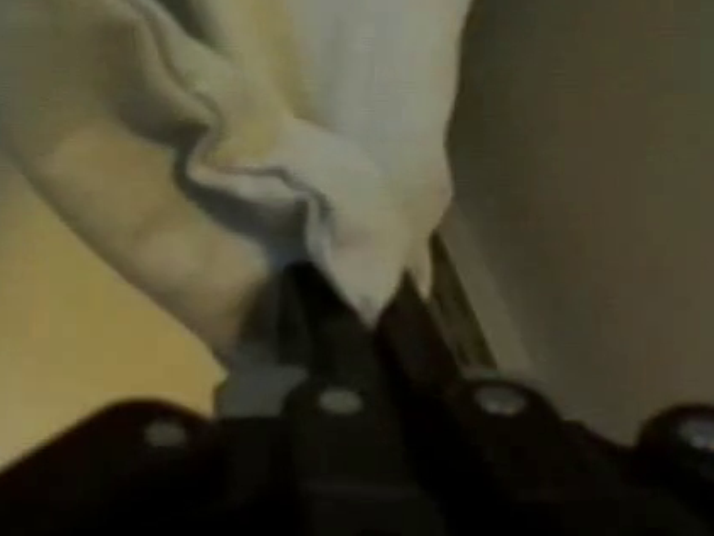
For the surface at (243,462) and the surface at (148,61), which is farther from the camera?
The surface at (148,61).

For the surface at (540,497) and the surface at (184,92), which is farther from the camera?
The surface at (184,92).

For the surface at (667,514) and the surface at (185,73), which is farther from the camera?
The surface at (185,73).

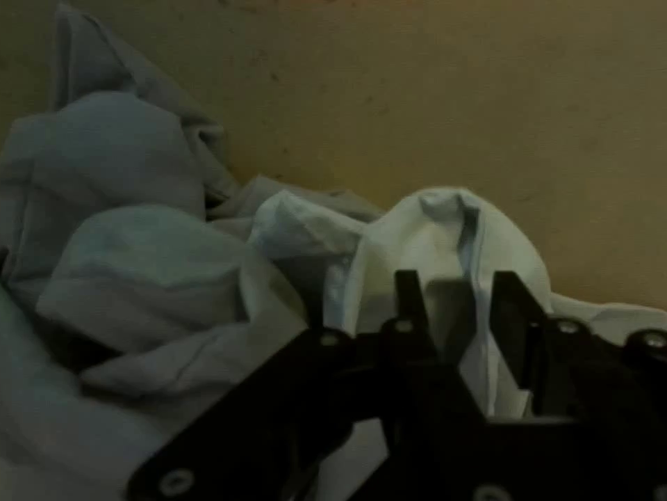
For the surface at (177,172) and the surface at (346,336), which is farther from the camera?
The surface at (177,172).

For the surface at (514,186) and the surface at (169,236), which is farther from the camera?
The surface at (514,186).

